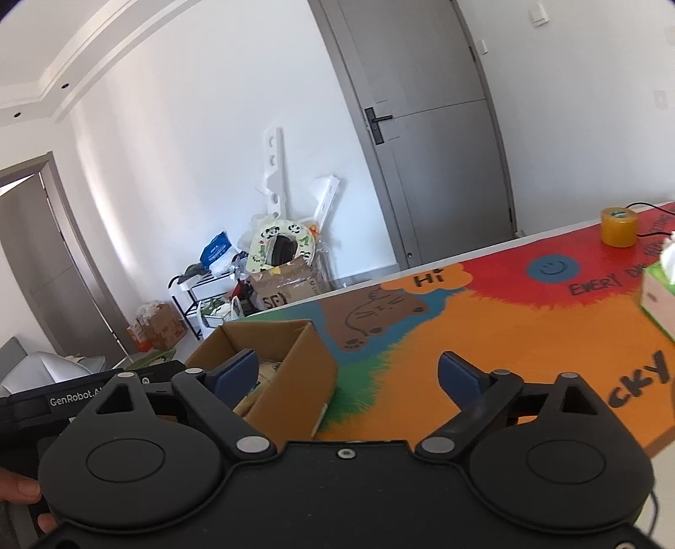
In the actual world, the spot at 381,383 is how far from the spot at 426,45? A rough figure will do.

1.9 m.

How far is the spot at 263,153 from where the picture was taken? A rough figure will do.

1.8 m.

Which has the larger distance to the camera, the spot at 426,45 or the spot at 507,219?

The spot at 507,219.

